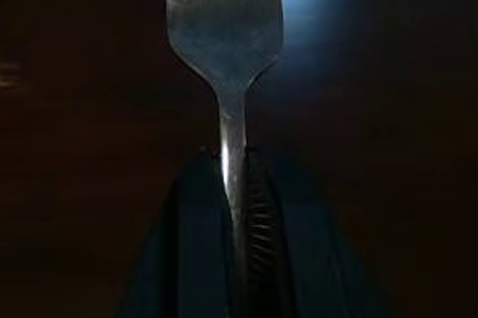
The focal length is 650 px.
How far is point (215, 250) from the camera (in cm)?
8.1
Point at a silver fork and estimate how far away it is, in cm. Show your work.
Location: (226, 29)
Opposite edges: (170, 39), (282, 39)
Size in the image = 282 - 170 = 112 px
True size ≈ 2.2 cm
Distance = focal length * true size / size in the image = 650 * 2.2 / 112 = 12.8 cm
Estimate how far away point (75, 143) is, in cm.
19.5
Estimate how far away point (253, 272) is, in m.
0.088
